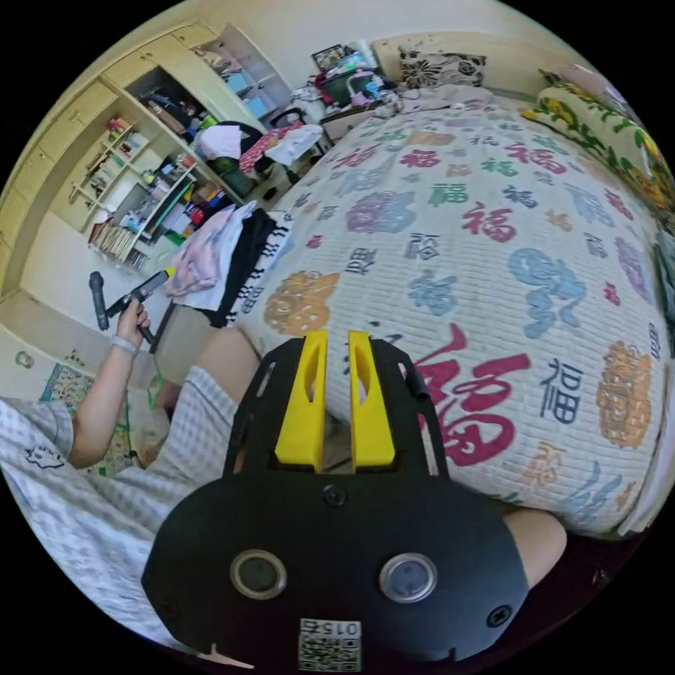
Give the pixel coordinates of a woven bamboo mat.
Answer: This image doesn't seem to have a woven bamboo mat in it.
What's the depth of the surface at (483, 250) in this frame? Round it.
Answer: It's 26 cm away.
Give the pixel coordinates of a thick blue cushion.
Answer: I can't answer that: there isn't a thick blue cushion in the photo.
